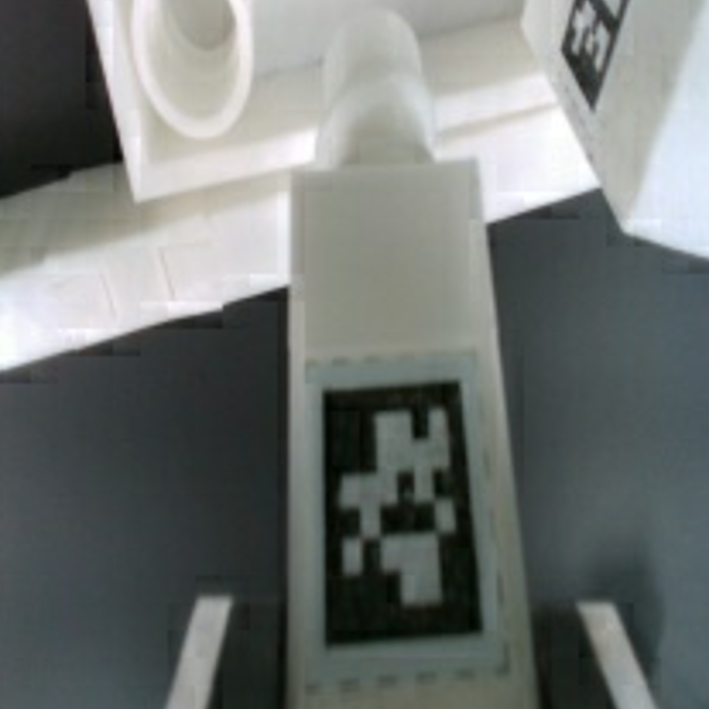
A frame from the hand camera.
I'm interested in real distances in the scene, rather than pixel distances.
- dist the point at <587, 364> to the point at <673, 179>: 0.159 m
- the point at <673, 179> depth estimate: 0.110 m
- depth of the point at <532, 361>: 0.256 m
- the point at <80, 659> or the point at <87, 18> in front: the point at <87, 18>
